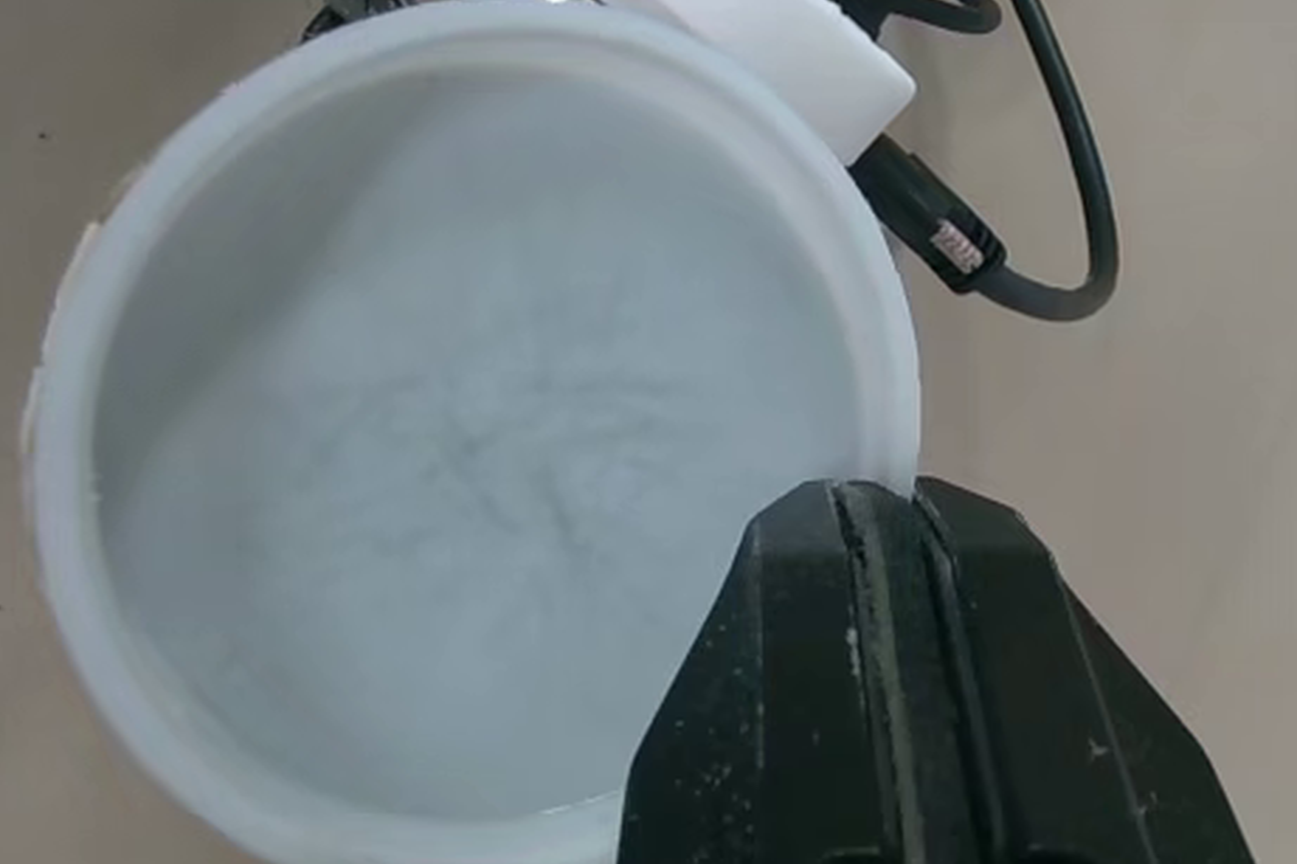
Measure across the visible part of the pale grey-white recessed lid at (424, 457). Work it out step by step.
Physical size ~ 7.2 cm
Opposite edges: (170, 787), (729, 64)
Size in the image = sqrt((729 - 170)**2 + (787 - 64)**2) = 914 px
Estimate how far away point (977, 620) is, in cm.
6.8
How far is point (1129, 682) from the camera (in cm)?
6.7
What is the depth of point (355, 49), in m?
0.084
